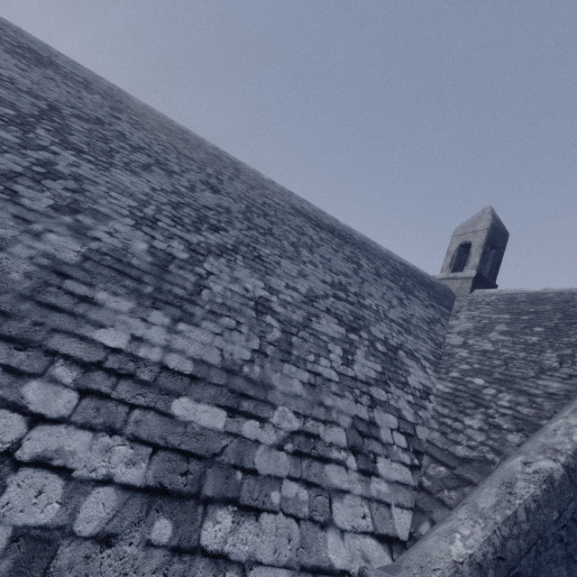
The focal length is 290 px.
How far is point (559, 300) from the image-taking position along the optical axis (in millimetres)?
7531

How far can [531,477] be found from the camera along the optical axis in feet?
9.86

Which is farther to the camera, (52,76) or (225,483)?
(52,76)

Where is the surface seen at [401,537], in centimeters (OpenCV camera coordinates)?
(119, 262, 303)

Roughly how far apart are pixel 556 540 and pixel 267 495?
2915mm

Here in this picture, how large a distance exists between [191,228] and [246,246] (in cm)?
103

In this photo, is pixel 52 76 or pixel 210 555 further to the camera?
pixel 52 76

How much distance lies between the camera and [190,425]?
269cm

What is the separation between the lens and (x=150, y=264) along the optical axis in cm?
381

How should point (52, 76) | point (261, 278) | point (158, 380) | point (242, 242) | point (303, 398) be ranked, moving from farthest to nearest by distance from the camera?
point (52, 76)
point (242, 242)
point (261, 278)
point (303, 398)
point (158, 380)

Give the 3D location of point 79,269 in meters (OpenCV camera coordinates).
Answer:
(-2.32, -0.22, 3.21)

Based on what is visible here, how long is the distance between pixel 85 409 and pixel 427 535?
3.47 meters

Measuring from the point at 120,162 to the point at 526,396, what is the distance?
7.89 metres

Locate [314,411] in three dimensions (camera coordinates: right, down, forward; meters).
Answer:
(0.32, 1.52, 3.57)

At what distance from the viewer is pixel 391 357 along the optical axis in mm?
5414

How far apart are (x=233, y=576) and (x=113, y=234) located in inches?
150

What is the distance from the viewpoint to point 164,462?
238cm

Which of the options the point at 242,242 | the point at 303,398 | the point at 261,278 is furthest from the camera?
the point at 242,242

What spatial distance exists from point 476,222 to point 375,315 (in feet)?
28.9

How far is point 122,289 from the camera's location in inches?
130

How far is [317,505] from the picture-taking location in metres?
2.80

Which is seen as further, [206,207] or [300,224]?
[300,224]

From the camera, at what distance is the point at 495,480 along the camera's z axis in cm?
310
